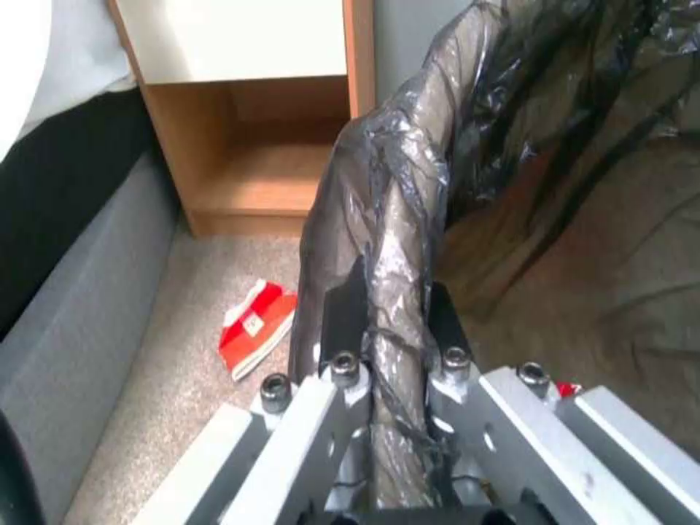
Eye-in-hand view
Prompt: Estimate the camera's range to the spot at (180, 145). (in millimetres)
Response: 745 millimetres

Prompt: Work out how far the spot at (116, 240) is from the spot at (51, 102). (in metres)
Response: 0.191 metres

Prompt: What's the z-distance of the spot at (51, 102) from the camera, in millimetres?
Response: 486 millimetres

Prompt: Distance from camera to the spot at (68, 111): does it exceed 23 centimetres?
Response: yes

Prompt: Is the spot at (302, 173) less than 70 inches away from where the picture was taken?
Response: yes

